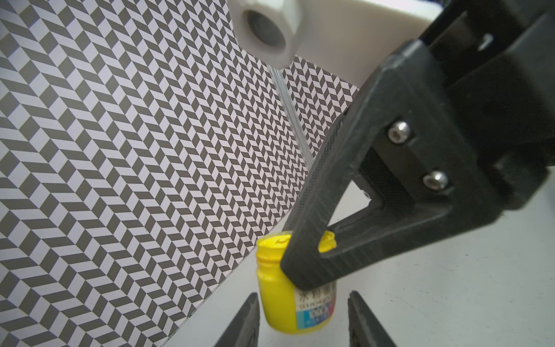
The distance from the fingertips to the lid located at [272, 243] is 30 millimetres.
